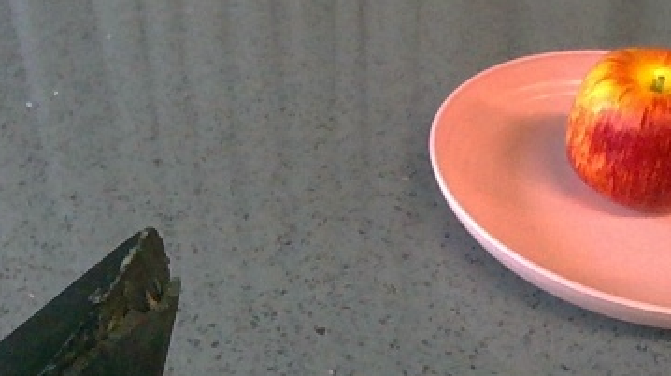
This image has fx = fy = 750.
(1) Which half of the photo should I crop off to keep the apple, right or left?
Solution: left
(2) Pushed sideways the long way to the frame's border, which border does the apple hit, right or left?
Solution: left
